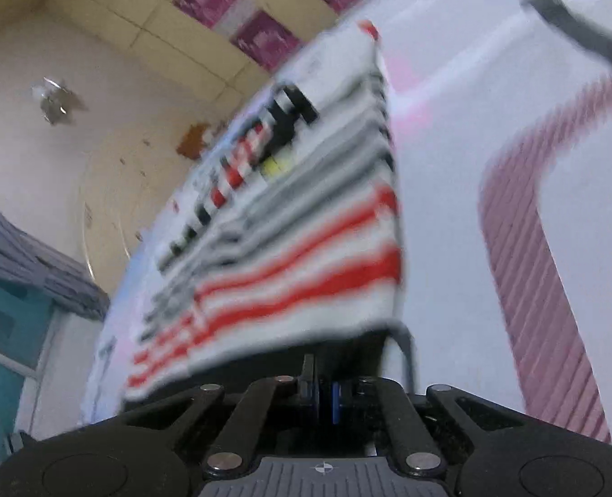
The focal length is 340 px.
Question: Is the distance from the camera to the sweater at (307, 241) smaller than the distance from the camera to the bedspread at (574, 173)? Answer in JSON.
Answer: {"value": false}

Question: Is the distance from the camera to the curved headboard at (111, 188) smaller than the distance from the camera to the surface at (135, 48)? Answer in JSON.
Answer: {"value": true}

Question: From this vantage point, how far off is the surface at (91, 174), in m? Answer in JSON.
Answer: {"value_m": 1.570}

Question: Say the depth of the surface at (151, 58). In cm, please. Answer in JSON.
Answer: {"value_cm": 234.9}

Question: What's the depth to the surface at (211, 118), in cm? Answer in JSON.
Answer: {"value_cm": 264.2}

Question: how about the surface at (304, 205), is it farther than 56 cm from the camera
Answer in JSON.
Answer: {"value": false}

